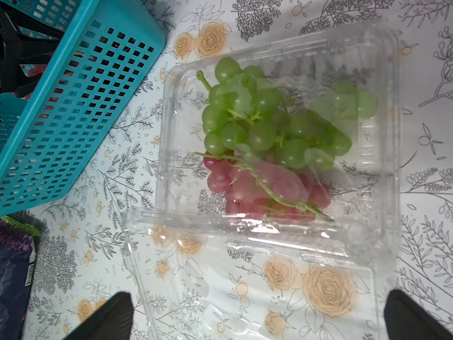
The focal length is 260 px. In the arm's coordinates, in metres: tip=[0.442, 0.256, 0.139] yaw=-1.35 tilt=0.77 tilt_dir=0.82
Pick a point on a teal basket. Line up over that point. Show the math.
Teal basket: pixel (17, 152)
Where the gripper would land: (331, 250)
Offset right in the image ≈ -0.282 m
Offset up in the image ≈ 0.077 m
Image right, in the arm's axes = (cos(yaw), sin(yaw)) = (cos(-1.35), sin(-1.35)) = (0.219, -0.976)
Image up, in the arm's axes = (-sin(yaw), cos(yaw)) = (0.976, 0.219)
Move = offset right × image right + offset up × image up = -0.282 × (0.219, -0.976) + 0.077 × (0.976, 0.219) = (0.013, 0.292) m
Goal = tip + move = (0.442, 0.256) + (0.013, 0.292) = (0.455, 0.548) m
Length of the move = √(0.013² + 0.292²) = 0.292 m
Lined up already (within 0.02 m)? 0.292 ≥ 0.02, so no
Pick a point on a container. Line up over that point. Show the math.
Container: pixel (261, 301)
Where the gripper would land: (331, 250)
Offset right in the image ≈ -0.064 m
Offset up in the image ≈ -0.047 m
Image right, in the arm's axes = (cos(yaw), sin(yaw)) = (cos(-1.35), sin(-1.35)) = (0.219, -0.976)
Image up, in the arm's axes = (-sin(yaw), cos(yaw)) = (0.976, 0.219)
Move = offset right × image right + offset up × image up = -0.064 × (0.219, -0.976) + (-0.047) × (0.976, 0.219) = (-0.060, 0.052) m
Goal = tip + move = (0.442, 0.256) + (-0.060, 0.052) = (0.382, 0.308) m
Length of the move = √((-0.060)² + 0.052²) = 0.079 m
Lined up already (within 0.02 m)? 0.079 ≥ 0.02, so no
